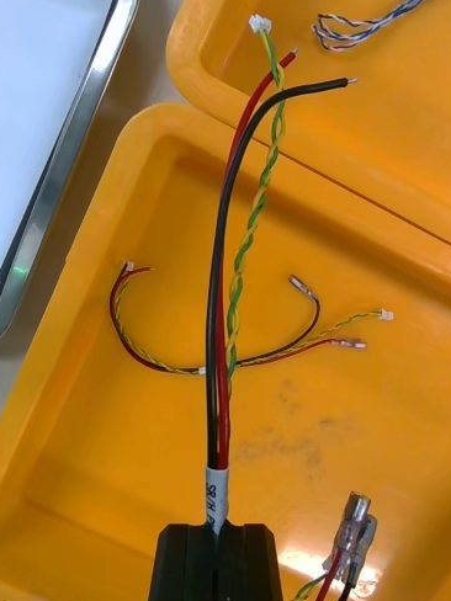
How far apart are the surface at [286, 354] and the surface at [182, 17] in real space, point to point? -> about 19.6 centimetres
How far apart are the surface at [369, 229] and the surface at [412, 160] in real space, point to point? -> about 8.2 centimetres
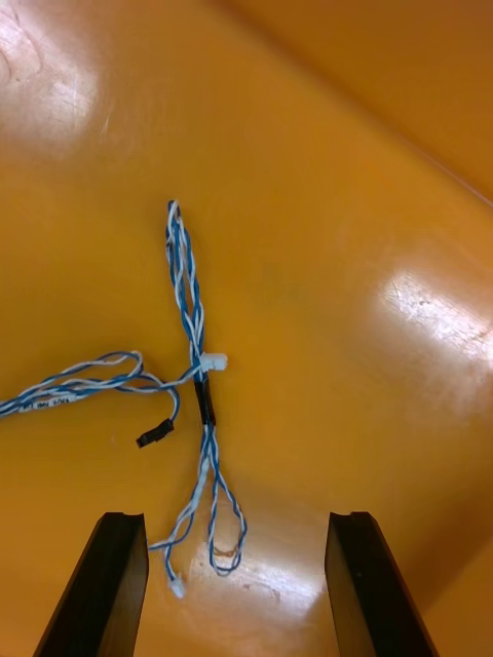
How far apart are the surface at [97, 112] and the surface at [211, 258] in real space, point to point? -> about 5.8 centimetres
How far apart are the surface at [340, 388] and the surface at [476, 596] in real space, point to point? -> about 11.5 centimetres
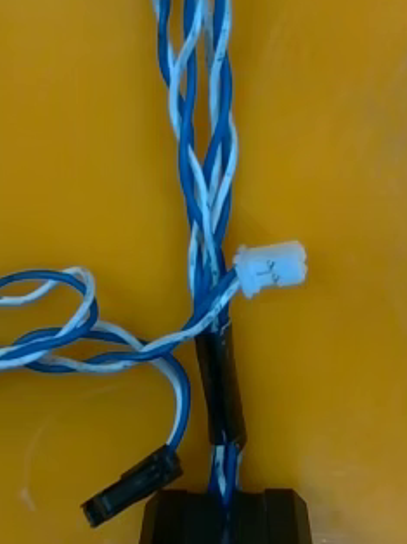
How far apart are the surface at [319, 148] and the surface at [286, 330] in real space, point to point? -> about 2.7 centimetres
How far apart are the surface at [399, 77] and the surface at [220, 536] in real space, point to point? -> about 6.6 centimetres
